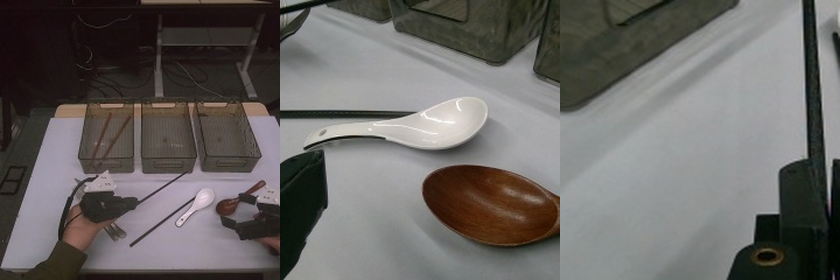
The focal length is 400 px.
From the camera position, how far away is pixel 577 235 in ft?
0.559

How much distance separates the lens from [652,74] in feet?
0.767

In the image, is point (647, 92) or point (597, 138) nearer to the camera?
point (597, 138)

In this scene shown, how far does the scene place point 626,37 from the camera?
0.701 feet

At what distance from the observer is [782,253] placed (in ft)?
0.228

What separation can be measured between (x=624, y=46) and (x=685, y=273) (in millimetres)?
119

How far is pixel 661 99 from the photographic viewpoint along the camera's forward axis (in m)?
0.221

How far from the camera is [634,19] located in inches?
8.30

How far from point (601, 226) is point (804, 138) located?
0.107 m

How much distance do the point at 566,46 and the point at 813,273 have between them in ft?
0.506

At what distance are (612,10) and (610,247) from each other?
10.7 cm

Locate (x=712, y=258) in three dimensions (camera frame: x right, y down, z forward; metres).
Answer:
(0.005, 0.049, 0.163)

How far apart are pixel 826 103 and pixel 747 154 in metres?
0.063

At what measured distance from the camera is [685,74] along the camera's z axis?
0.771ft

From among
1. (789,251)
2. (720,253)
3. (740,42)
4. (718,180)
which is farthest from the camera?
(740,42)

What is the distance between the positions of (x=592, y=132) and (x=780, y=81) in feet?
0.352

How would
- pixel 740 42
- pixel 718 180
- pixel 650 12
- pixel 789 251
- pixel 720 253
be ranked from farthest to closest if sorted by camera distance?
pixel 740 42, pixel 650 12, pixel 718 180, pixel 720 253, pixel 789 251

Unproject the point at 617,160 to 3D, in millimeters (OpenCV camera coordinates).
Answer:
(-36, 10, 195)

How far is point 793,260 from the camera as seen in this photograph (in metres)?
0.067

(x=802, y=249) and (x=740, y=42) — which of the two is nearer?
(x=802, y=249)

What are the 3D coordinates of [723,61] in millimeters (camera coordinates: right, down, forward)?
(15, -47, 244)

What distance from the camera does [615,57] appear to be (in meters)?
0.215

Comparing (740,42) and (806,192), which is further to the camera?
(740,42)
